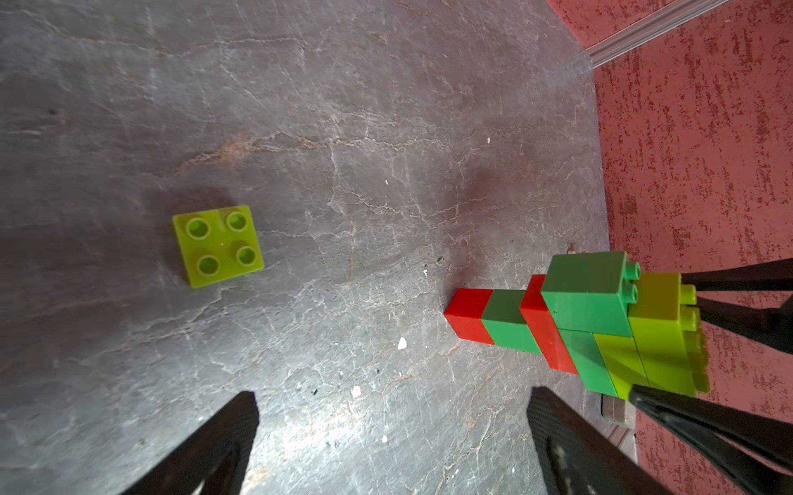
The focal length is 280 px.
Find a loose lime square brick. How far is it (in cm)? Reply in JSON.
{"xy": [218, 245], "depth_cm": 13.1}
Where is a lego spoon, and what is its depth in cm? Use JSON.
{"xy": [588, 309], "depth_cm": 15.6}
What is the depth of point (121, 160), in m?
0.127
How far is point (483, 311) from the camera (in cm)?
22.9
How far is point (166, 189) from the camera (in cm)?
13.6
